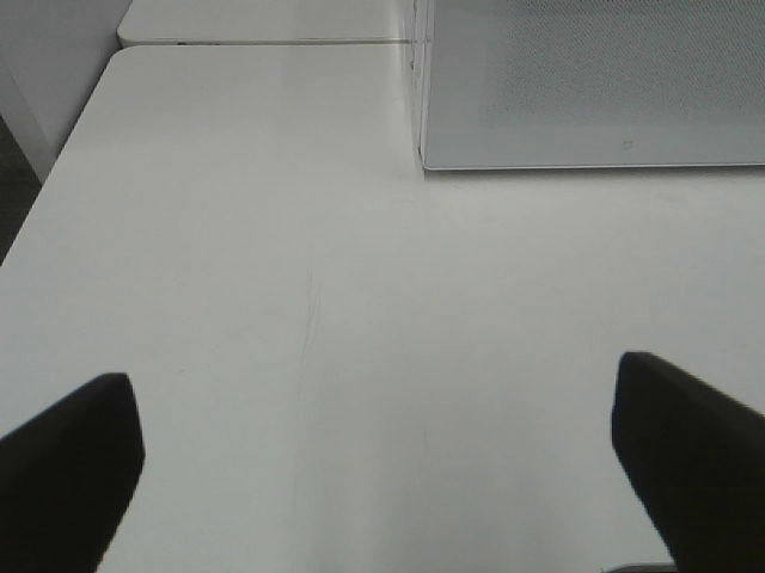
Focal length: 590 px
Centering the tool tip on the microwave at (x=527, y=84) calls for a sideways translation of 120 mm to the right.
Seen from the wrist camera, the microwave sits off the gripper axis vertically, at 37 mm up.
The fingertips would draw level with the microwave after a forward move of 378 mm.
